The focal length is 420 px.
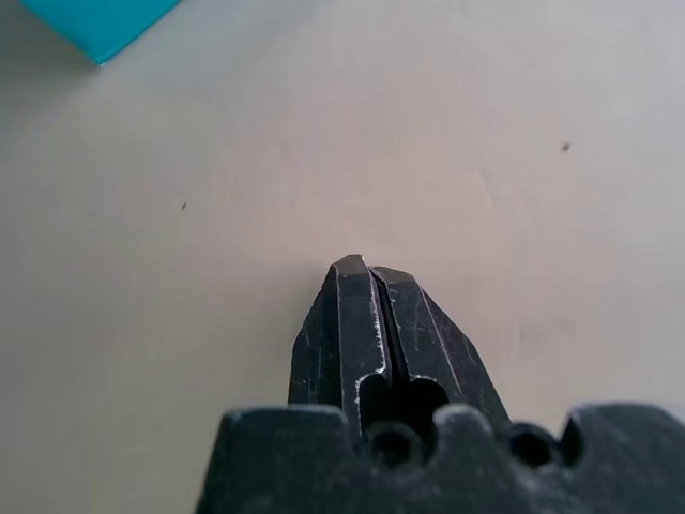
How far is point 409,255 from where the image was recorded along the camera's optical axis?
4.55 inches

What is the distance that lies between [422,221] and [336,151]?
33 millimetres

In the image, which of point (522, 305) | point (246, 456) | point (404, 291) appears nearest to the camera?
point (246, 456)

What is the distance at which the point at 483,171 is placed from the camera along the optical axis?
120 mm

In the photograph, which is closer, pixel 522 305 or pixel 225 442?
pixel 225 442

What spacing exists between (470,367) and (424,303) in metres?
0.014

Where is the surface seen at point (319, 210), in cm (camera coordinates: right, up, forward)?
(-0.6, 1.3, 12.1)

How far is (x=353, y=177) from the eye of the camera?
0.123m

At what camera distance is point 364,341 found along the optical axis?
0.066 meters

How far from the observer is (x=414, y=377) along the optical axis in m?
0.061

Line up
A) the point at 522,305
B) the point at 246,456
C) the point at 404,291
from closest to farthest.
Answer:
the point at 246,456, the point at 404,291, the point at 522,305

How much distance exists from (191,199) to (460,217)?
7.9 centimetres

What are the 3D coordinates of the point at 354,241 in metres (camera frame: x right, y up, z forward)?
(0.004, 0.004, 0.118)

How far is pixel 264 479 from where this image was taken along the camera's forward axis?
4.6cm

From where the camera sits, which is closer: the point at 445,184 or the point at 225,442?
the point at 225,442

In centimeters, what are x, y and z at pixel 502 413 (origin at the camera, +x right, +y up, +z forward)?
(2.3, -2.2, 5.9)

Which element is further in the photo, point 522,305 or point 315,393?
point 522,305

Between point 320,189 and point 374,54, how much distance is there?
0.049 m

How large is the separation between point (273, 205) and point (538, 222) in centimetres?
7.4

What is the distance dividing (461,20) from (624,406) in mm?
125

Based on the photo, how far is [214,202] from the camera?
125 mm

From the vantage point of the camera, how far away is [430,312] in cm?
7.2

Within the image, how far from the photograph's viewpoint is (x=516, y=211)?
11.5cm
